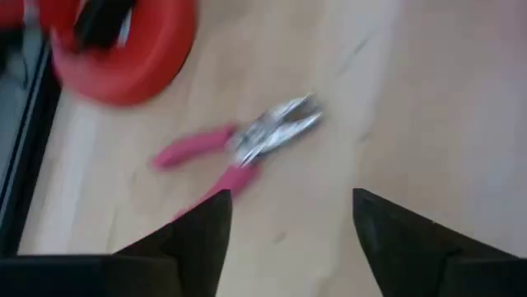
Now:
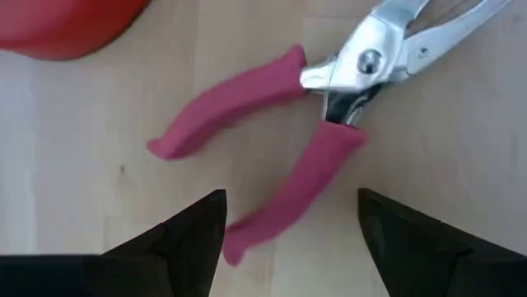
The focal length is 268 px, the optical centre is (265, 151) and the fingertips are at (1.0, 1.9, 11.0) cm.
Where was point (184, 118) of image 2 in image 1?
[166, 151]
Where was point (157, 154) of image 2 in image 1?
[150, 169]
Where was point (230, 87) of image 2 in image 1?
[191, 139]
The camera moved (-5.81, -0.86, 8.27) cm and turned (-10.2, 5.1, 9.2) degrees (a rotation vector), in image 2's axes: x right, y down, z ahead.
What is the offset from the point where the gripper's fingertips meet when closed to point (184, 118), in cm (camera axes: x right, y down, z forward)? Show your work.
Match in image 1: (166, 151)
Lens distortion: small
Without the rotation = (166, 151) rotated by (10.2, -5.1, -9.2) degrees = (134, 121)
Shift in x = 134 - 184 = -50 px
Pixels from centre = 134 - 265 = -131 px
Depth = (focal length · move right - pixels from centre · move ahead) / shift = (268 · (-5.81) - (-131) · 8.27) / (-50) = (-1557.08 - (-1083.37)) / (-50) = -473.71 / (-50) = 9.5 cm
Right of the camera = (x - centre x) · depth / focal length = (184 - 265) · 9.5 / 268 = -2.9 cm
Down from the camera = (y - centre y) · depth / focal length = (118 - 151) · 9.5 / 268 = -1.2 cm
From the fingertips = (right, down, depth) - fingertips = (-2.9, -1.2, 9.5) - (1.0, 1.9, 11.0) = (-3.9, -3.1, -1.5) cm
If I closed now, would that point be between the fingertips? no
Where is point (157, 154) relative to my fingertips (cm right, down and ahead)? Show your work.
Match in image 1: (150, 169)
Lens distortion: small
Without the rotation = (150, 169) rotated by (10.2, -5.1, -9.2) degrees = (122, 142)
Shift in x = 122 - 157 = -35 px
Pixels from centre = 122 - 265 = -143 px
Depth = (focal length · move right - pixels from centre · move ahead) / shift = (268 · (-5.81) - (-143) · 8.27) / (-35) = (-1557.08 - (-1182.61)) / (-35) = -374.47 / (-35) = 10.7 cm
Right of the camera = (x - centre x) · depth / focal length = (157 - 265) · 10.7 / 268 = -4.3 cm
Down from the camera = (y - centre y) · depth / focal length = (154 - 151) · 10.7 / 268 = 0.1 cm
From the fingertips = (right, down, depth) - fingertips = (-4.3, 0.1, 10.7) - (1.0, 1.9, 11.0) = (-5.3, -1.8, -0.3) cm
If I closed now, would that point be between the fingertips? no
